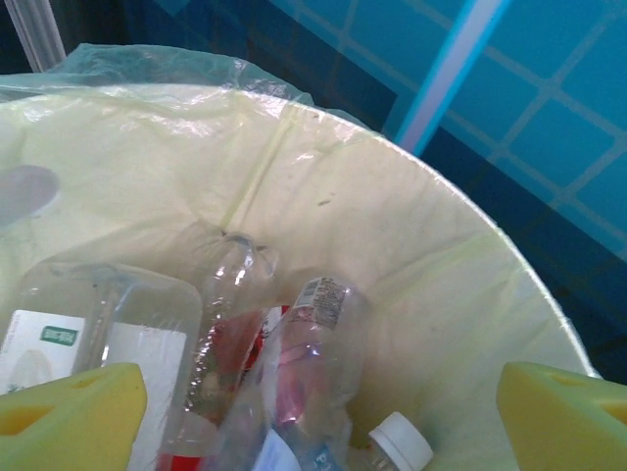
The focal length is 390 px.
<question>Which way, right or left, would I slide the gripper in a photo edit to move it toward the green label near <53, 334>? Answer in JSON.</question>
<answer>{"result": "left"}</answer>
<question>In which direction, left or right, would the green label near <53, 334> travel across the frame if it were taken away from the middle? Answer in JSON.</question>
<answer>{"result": "left"}</answer>
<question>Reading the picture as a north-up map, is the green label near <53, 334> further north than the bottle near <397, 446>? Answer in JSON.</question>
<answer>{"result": "yes"}</answer>
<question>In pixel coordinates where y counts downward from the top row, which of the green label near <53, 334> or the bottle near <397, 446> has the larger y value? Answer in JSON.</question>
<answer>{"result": "the bottle"}</answer>
